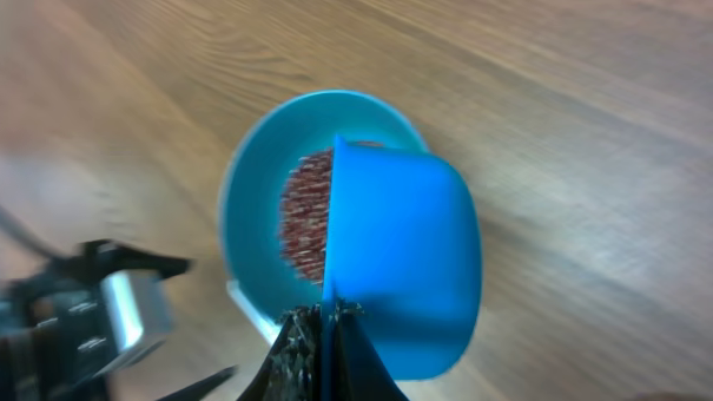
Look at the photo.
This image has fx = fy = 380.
Q1. In gripper coordinates, how is the blue scoop near (x=402, y=247) offset from the fingertips?
A1. 1.8 cm to the right / 1.7 cm up / 1.0 cm forward

Q2. What lateral offset separates the blue bowl near (x=295, y=131) from the gripper's fingertips?
A. 3.2 cm to the right B. 3.2 cm to the left
A2. B

Q3. Question for the scene: gripper goes 10 cm ahead in its facing direction — is the blue bowl near (x=295, y=131) still beyond it?
A. Yes B. No
A3. A

